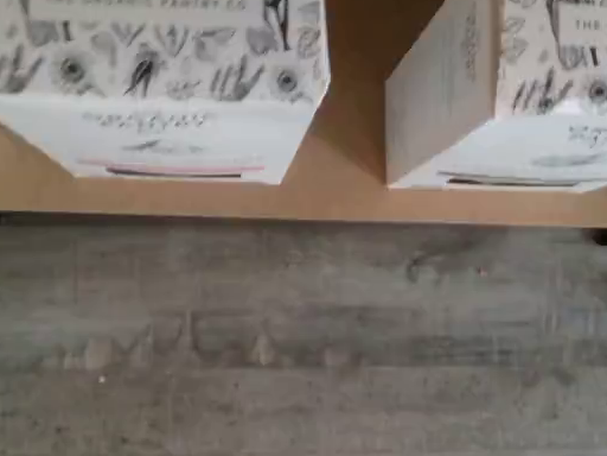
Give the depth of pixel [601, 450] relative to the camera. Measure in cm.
49.7 centimeters
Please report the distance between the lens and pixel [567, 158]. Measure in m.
0.317 meters
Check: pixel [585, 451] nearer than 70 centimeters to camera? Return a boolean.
true
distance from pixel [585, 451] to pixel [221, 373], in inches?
10.0 inches
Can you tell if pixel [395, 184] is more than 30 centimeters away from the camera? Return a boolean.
true
